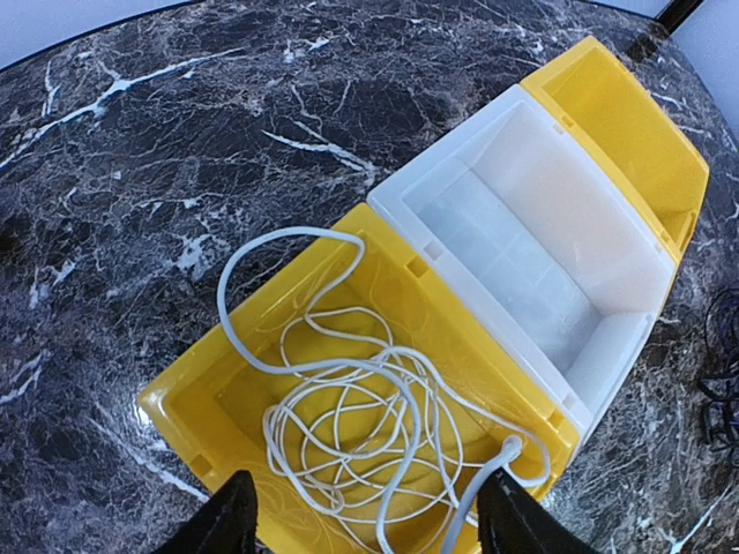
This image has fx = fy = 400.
**Question:** A person stands in front of the camera, facing it. Which of their hands, right or left, is farther from the yellow bin at 583,87?
**Answer:** right

**Question:** In which direction, left or right, would the yellow bin at 583,87 travel across the frame if it were taken away from the middle?
**Answer:** right

**Question:** To put the white bin at 506,207 dead centre, is aiming the camera a bit more to the right the correct fix?
**Answer:** yes

